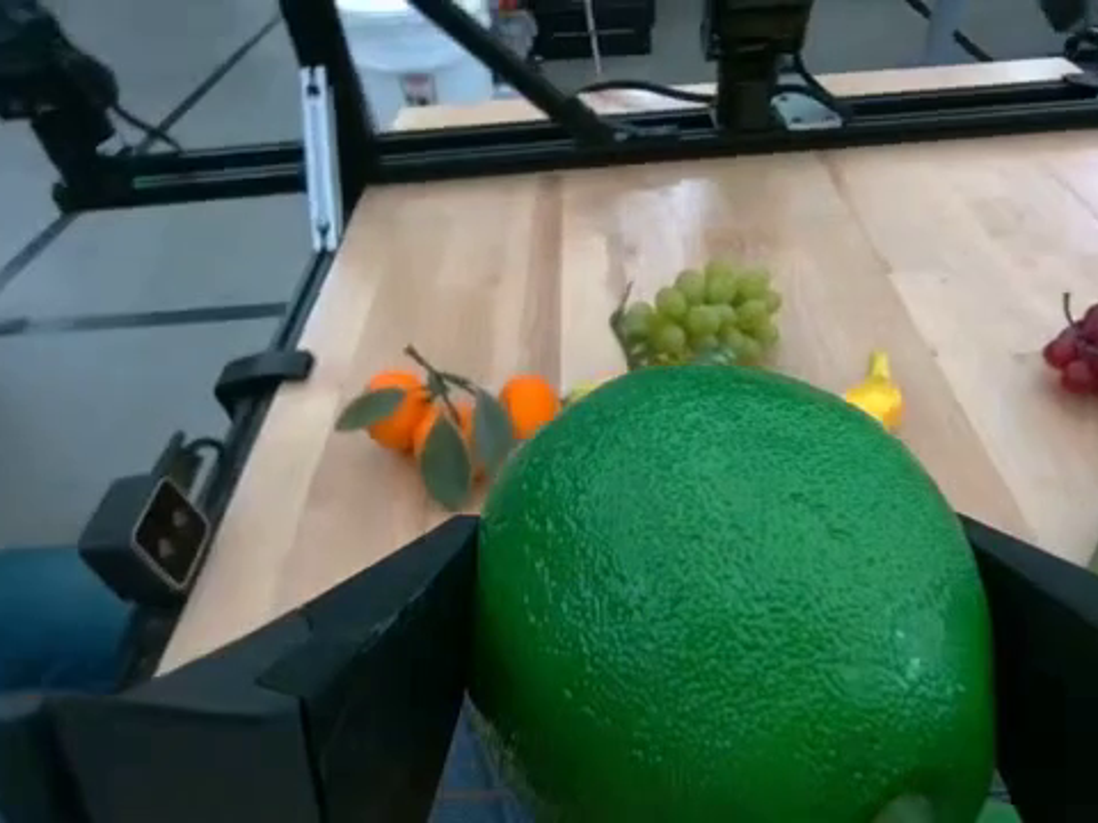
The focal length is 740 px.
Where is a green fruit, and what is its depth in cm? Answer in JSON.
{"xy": [735, 643], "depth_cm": 6.9}
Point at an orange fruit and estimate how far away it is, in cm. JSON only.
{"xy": [394, 426], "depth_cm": 39.8}
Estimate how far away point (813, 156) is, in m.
0.665
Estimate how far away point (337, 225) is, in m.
0.606
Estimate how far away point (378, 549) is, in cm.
37.6
